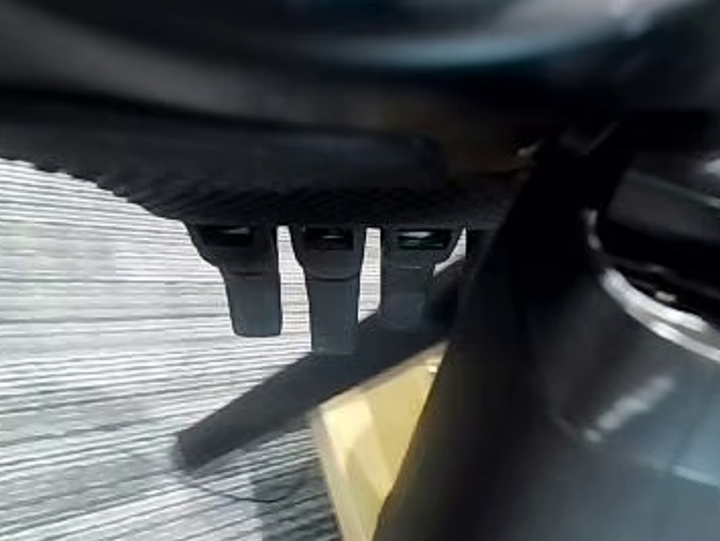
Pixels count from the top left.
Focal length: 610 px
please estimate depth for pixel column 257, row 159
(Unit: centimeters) Looks like 6.5 centimeters.
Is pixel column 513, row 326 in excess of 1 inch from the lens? yep
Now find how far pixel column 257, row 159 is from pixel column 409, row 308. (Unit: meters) It's about 0.114 meters.
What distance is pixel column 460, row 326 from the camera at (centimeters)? About 6.5 centimeters.
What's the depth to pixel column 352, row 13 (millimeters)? That's 51 millimeters.
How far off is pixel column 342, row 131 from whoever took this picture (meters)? Looks like 0.060 meters.
